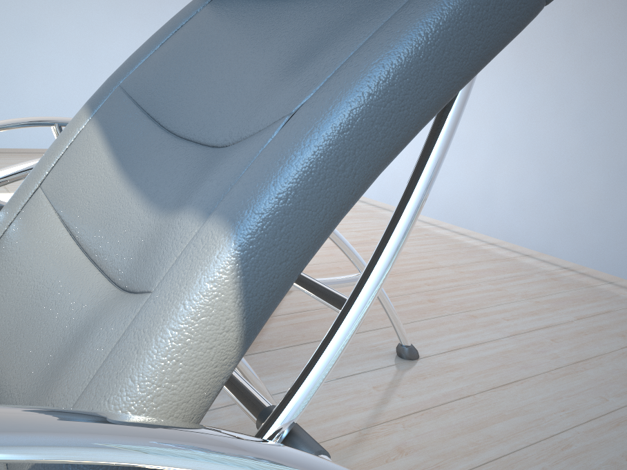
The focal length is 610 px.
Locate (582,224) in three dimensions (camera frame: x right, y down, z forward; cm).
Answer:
(138, -5, 312)

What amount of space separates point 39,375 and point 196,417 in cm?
26

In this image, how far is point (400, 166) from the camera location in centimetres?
425

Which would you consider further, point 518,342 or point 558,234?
point 558,234

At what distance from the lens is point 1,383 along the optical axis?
727 mm

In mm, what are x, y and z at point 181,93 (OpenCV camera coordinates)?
(-188, -201, 872)

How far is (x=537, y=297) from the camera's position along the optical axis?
2701 mm

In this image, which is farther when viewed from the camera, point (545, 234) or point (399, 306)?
point (545, 234)

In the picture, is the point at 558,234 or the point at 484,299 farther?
the point at 558,234

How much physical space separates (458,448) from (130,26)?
18.1 ft

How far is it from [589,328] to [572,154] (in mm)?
1125

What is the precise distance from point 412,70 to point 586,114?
9.52 feet

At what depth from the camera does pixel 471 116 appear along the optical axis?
369 cm

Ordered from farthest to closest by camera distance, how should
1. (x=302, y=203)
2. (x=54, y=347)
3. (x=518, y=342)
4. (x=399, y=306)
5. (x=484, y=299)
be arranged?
(x=484, y=299) > (x=399, y=306) > (x=518, y=342) > (x=54, y=347) > (x=302, y=203)

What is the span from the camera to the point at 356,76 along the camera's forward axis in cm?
51

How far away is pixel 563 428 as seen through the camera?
1629mm

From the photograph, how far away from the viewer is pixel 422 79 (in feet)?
1.69

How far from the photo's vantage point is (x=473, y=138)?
145 inches

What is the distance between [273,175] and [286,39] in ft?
1.07

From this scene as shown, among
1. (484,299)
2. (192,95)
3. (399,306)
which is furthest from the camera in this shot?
(484,299)

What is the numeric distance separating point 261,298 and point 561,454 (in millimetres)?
1305

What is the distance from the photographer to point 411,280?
2.80 metres

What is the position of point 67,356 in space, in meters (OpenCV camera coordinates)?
(-0.24, 0.12, 0.61)
